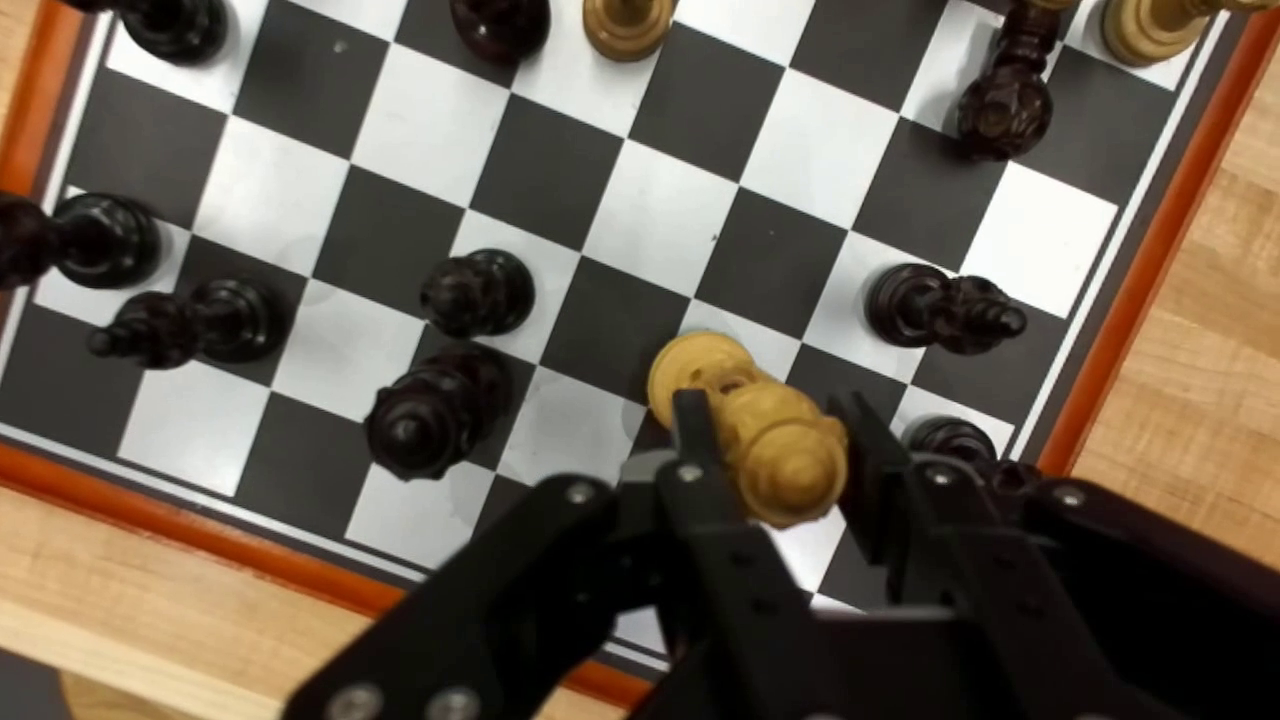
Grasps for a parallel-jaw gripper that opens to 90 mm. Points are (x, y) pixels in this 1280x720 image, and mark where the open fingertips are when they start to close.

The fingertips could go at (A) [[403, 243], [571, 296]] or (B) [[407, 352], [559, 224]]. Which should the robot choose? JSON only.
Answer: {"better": "A", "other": "blocked"}

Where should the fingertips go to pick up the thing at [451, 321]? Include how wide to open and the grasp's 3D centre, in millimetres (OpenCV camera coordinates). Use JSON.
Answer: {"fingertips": [[385, 256], [578, 321]], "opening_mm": 59, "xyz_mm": [-47, -21, 217]}

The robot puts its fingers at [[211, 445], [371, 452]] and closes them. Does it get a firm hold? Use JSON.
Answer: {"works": false, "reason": "misses"}

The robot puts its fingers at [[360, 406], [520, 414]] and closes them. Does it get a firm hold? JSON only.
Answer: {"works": true}

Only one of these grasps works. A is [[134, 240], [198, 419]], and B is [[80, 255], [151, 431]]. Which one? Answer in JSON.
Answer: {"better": "A", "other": "slips"}

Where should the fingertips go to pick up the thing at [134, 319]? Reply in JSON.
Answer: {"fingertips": [[141, 234], [212, 419]]}

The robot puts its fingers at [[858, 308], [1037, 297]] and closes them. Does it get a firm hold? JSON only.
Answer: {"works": true}

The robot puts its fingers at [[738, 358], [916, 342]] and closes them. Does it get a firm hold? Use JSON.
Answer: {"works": false, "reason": "finger_hits_object"}

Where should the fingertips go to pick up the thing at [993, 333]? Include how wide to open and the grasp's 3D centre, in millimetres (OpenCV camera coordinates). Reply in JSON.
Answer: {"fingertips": [[895, 354], [1013, 275]], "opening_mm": 39, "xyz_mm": [89, -13, 209]}

